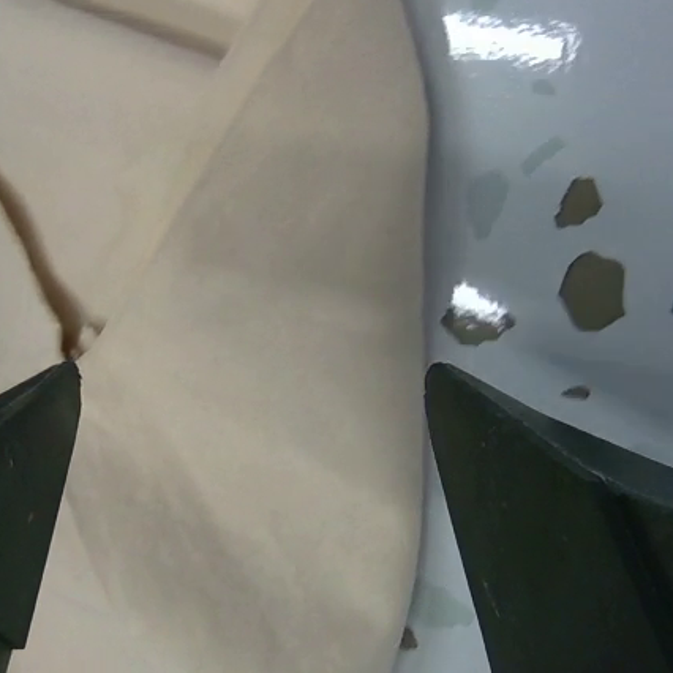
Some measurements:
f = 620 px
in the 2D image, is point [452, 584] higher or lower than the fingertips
lower
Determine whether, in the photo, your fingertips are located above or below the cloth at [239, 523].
above
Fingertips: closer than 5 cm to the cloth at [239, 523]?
no
